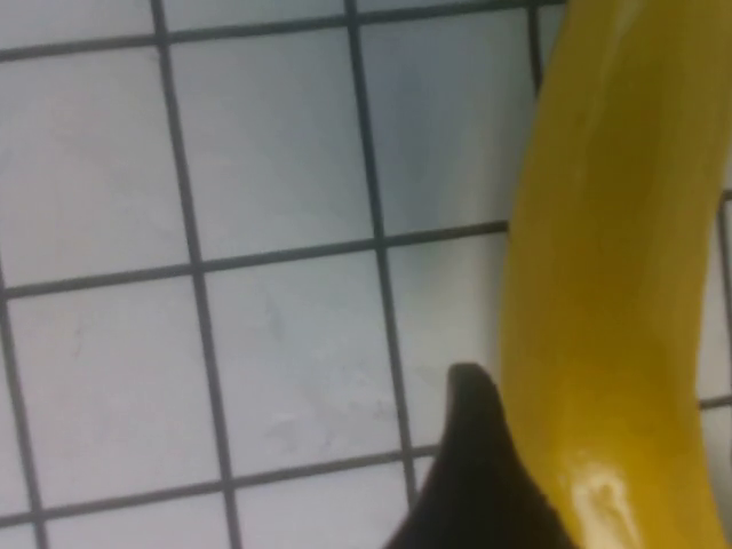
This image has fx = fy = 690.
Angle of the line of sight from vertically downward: 7 deg
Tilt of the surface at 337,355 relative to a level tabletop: 0 deg
